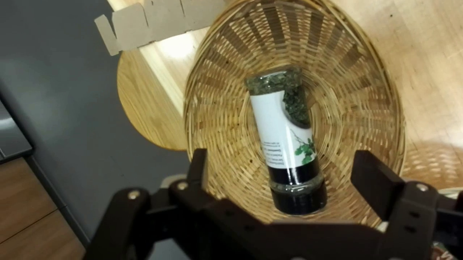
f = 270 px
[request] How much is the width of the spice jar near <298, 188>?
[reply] Roughly 1.7 in
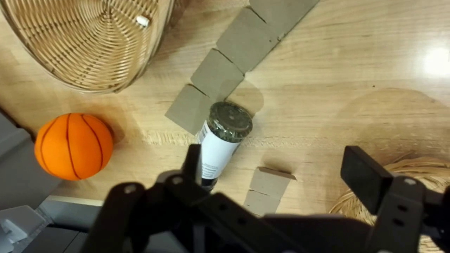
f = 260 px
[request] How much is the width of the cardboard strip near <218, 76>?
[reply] Roughly 1.7 in
